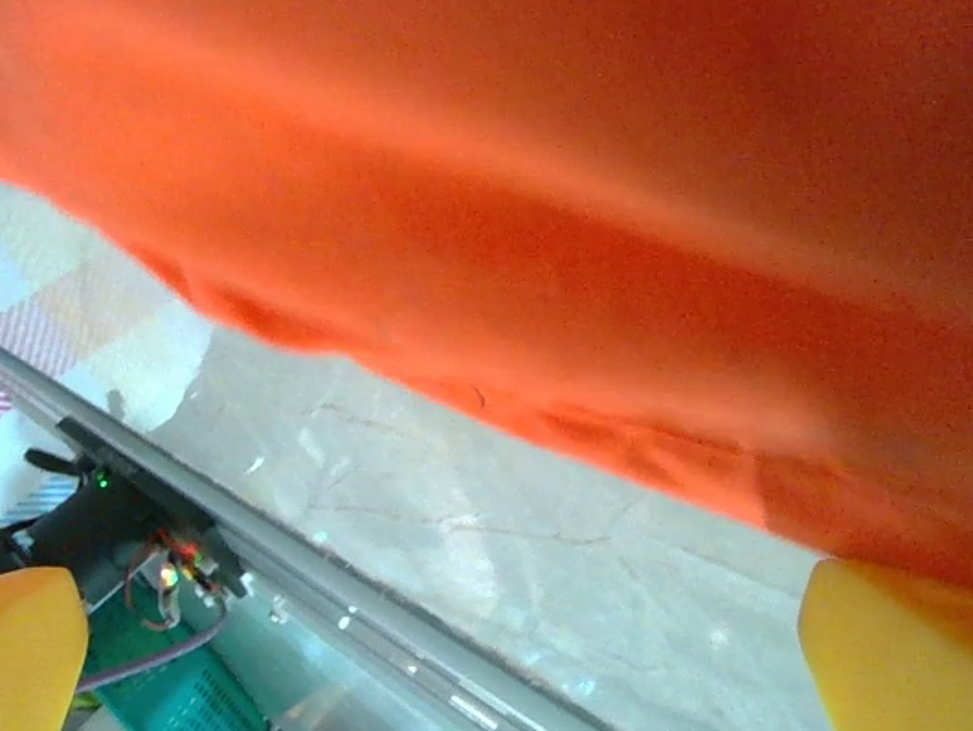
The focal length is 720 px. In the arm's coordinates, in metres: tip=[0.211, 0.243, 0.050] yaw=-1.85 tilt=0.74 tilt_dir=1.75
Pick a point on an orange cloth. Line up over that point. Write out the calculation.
Orange cloth: pixel (643, 173)
Where the gripper would land: (585, 428)
Error right in the picture ~ 0.002 m
Error up in the picture ~ 0.050 m
Picture right, in the arm's axes = (cos(yaw), sin(yaw)) = (cos(-1.85), sin(-1.85)) = (-0.276, -0.961)
Picture up, in the arm's axes = (-sin(yaw), cos(yaw)) = (0.961, -0.276)
Move = error right * picture right + error up * picture up = 0.002 * (-0.276, -0.961) + 0.050 * (0.961, -0.276) = (0.047, -0.016) m
New position = tip + move = (0.211, 0.243) + (0.047, -0.016) = (0.258, 0.227) m
Length of the move = sqrt(0.047**2 + (-0.016)**2) = 0.050 m
Already lined up (within 0.02 m)? 0.050 >= 0.02, so no
